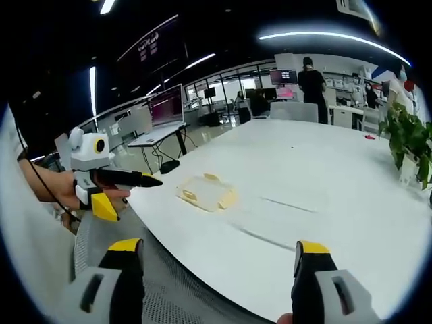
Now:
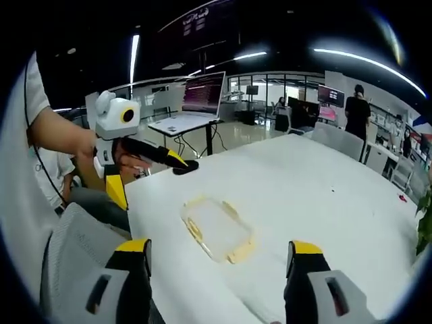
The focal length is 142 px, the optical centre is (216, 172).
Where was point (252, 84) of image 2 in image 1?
[208, 86]
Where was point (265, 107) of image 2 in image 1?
[226, 105]
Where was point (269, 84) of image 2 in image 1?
[225, 83]
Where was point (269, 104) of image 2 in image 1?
[229, 101]
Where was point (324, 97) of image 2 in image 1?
[277, 79]
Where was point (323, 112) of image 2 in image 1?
[280, 93]
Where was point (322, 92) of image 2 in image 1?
[274, 76]
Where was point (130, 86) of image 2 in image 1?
[94, 119]
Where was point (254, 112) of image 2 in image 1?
[216, 113]
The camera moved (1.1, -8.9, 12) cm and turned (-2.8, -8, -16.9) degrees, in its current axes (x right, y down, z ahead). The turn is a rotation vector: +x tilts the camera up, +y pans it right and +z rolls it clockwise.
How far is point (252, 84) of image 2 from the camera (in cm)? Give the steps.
Match in image 1: (208, 86)
Lens distortion: too large to triangulate
Depth ≈ 477.4 cm
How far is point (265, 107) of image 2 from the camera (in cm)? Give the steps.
Match in image 1: (226, 105)
Lens distortion: too large to triangulate
Depth ≈ 487.6 cm
